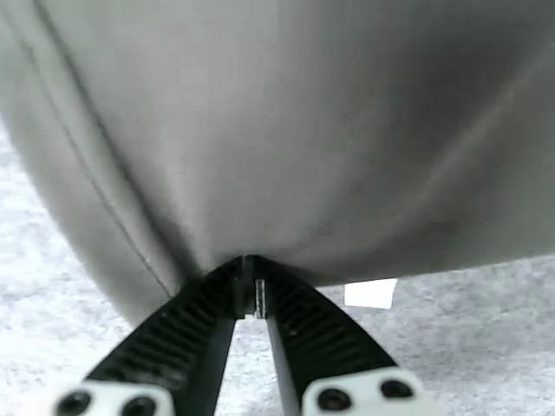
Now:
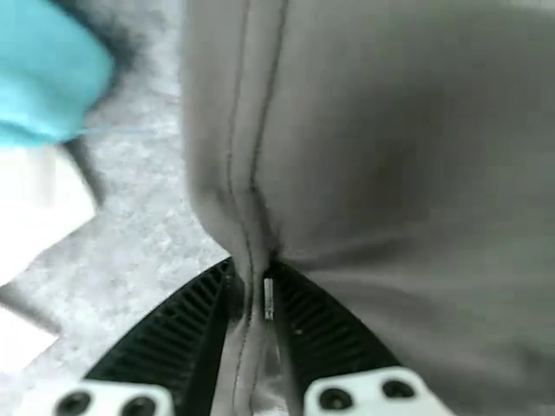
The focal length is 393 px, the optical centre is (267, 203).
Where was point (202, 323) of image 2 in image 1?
on the gripper
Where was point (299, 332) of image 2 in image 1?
on the gripper
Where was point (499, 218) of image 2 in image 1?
out of view
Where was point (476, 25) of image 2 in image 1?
out of view
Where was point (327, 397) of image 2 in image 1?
on the gripper
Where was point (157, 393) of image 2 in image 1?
on the gripper
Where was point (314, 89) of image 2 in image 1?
out of view
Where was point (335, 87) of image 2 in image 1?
out of view
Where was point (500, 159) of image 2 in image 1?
out of view
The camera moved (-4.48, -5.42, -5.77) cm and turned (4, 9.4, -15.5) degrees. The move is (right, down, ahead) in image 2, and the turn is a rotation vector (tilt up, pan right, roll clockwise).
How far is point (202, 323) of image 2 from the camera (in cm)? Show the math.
Match in image 1: it moves with the camera, so can't triangulate
Estimated depth ≈ 9.6 cm
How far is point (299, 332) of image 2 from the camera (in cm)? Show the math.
Match in image 1: it moves with the camera, so can't triangulate
Estimated depth ≈ 9.3 cm
